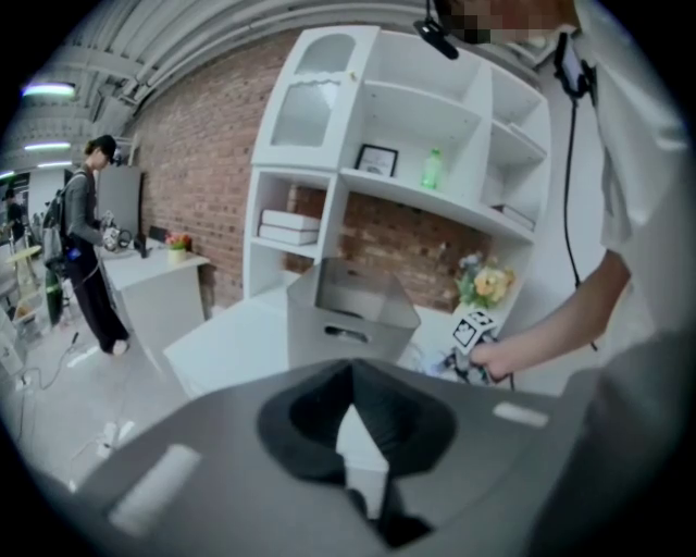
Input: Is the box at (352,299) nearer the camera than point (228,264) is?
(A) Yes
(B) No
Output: A
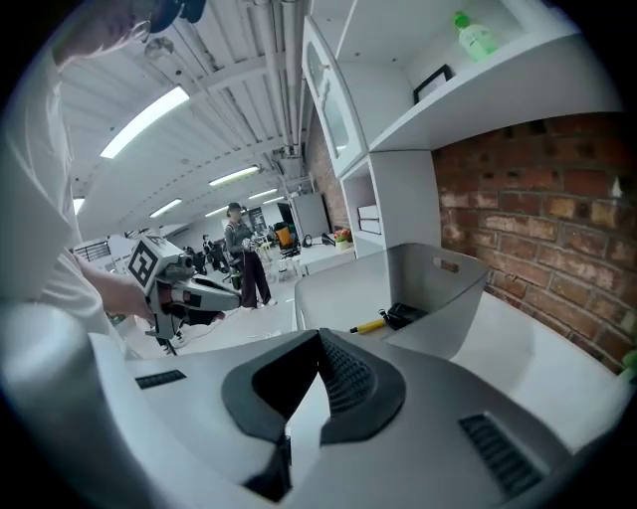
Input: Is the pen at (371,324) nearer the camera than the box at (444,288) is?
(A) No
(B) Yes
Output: A
